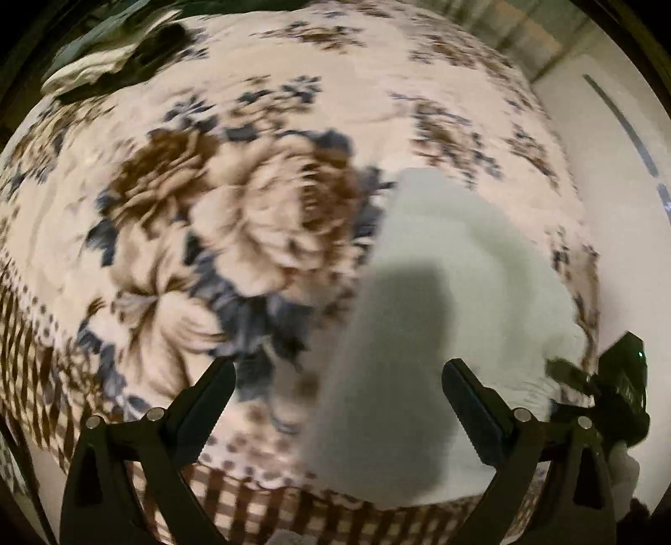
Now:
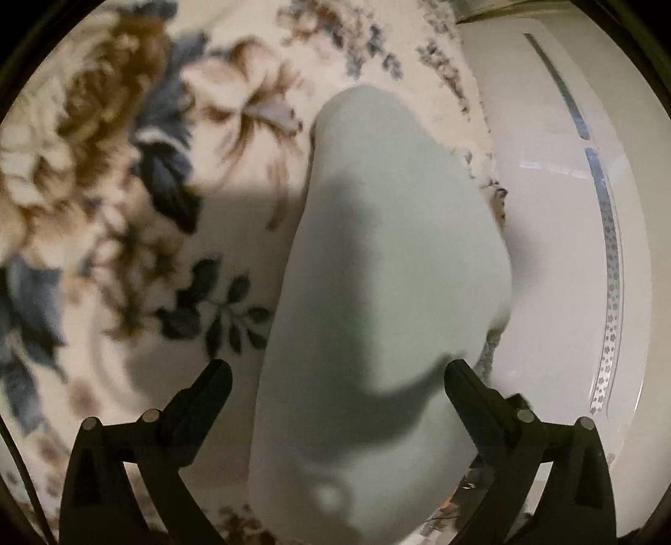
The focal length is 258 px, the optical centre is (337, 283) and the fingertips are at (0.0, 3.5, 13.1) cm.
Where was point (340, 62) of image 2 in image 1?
[456, 177]
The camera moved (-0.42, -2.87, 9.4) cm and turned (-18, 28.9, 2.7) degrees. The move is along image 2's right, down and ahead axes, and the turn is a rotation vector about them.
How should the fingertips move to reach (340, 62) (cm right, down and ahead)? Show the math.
Same point in image 1: (456, 177)
Lens distortion: too large to triangulate
Estimated depth ≈ 16.3 cm
Right of the camera ≈ 0.2 cm
Down from the camera ≈ -19.4 cm
Offset = (right, down, depth) − fingertips = (0.2, -19.4, 16.3) − (0.0, 3.5, 13.1) = (0.2, -22.9, 3.2) cm
Is that point where the fingertips would close? no
